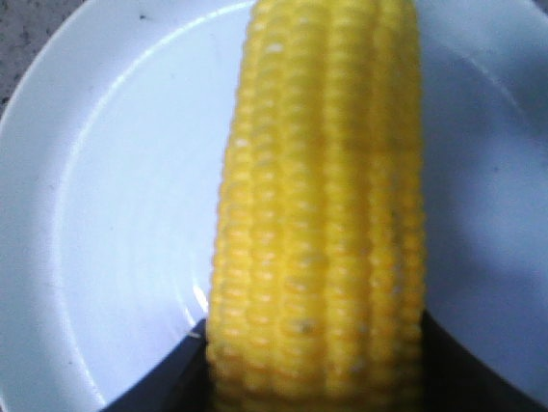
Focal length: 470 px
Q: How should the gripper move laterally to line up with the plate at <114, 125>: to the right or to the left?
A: left
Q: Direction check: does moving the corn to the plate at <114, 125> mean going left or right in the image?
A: left
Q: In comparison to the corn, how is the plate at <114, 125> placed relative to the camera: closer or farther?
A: farther
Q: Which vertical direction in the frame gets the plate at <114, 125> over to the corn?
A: down
